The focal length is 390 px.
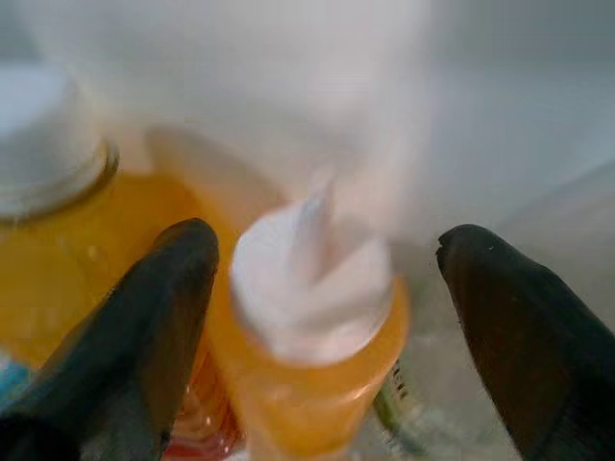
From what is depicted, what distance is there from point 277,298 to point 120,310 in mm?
31

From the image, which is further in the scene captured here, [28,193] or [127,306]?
[28,193]

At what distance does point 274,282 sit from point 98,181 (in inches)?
1.88

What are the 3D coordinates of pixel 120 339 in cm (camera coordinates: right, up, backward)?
(-2.8, -1.7, -5.8)

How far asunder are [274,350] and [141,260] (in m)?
0.032

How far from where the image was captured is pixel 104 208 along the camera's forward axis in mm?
91

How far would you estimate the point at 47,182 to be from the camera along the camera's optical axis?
0.085 m

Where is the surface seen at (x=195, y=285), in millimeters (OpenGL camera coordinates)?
(-22, -12, -78)

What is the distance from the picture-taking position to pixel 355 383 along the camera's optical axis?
8.6cm

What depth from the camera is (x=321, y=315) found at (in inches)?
3.22

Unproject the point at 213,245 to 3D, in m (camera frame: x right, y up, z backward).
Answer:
(-0.020, -0.004, -0.084)

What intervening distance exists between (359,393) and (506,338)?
3.3cm

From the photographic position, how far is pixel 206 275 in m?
0.082

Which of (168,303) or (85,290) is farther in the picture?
(85,290)

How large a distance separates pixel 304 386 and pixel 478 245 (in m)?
0.050

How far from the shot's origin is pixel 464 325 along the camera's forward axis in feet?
0.300

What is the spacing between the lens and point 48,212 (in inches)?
3.36

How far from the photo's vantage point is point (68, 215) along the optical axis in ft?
0.283

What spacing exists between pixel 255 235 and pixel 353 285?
0.081 feet

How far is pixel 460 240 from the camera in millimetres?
92
